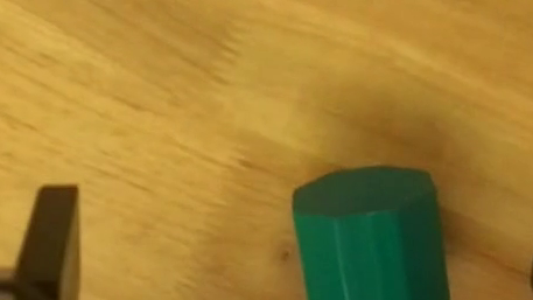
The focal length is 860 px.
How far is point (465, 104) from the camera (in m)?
0.24
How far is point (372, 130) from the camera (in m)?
0.25
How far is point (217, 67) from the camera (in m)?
0.25
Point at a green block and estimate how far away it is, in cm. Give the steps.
Pixel: (373, 259)
Edges: (301, 267), (443, 249)
Size in pixels = sqrt((443 - 301)^2 + (267 - 249)^2) = 143 px
Physical size: about 3.7 cm
Depth = focal length * physical size / size in pixels = 860 * 3.7 / 143 = 22.3 cm
